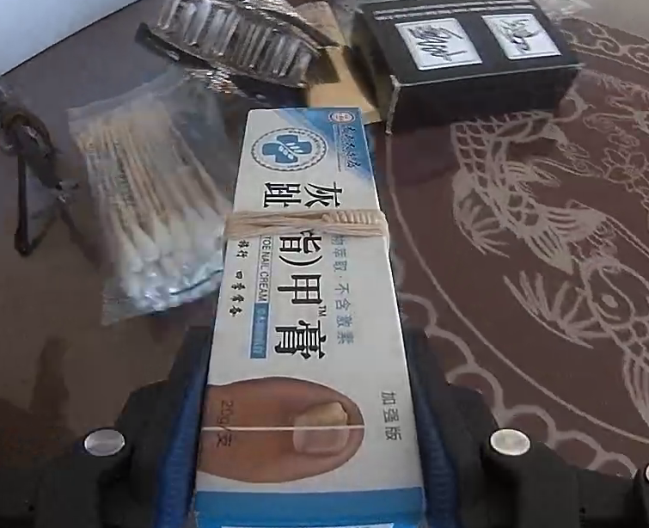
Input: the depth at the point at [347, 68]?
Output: about 9.7 inches
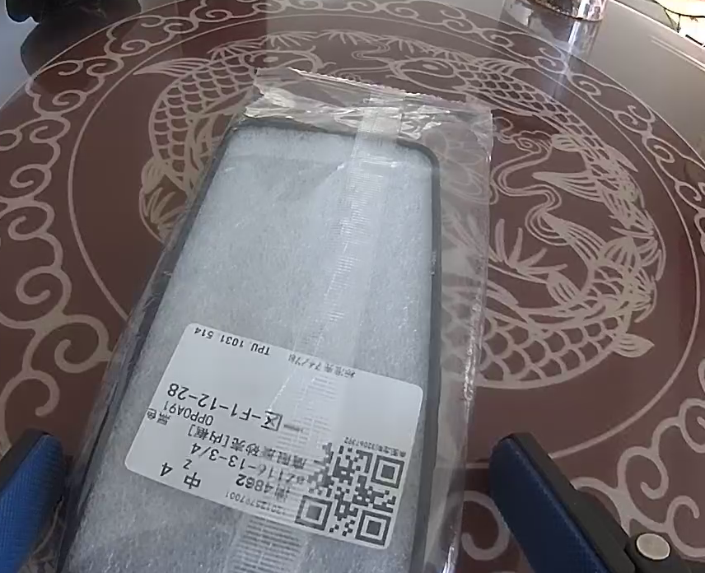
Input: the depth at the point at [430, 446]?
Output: about 4.4 inches
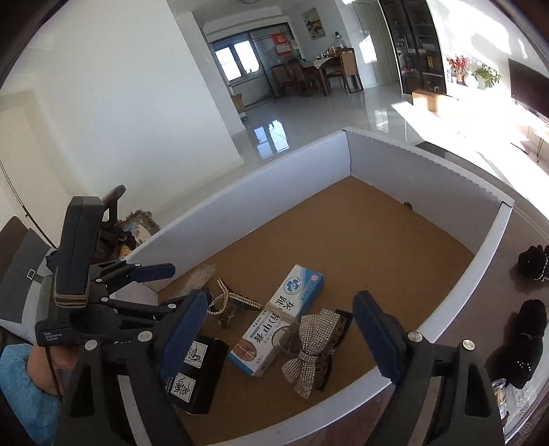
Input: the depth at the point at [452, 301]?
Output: about 4.1 inches
